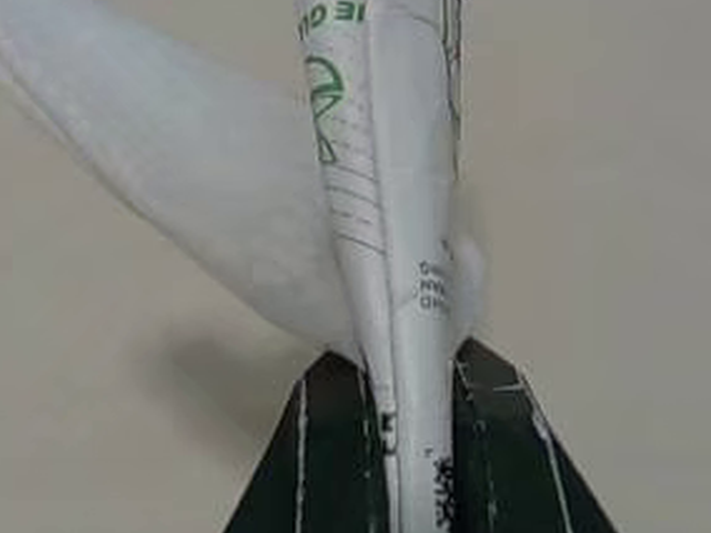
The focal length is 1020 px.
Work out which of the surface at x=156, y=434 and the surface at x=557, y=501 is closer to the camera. the surface at x=557, y=501
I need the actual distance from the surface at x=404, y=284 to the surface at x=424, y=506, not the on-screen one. 2.0 centimetres
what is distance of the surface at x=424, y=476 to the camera 8.1 centimetres
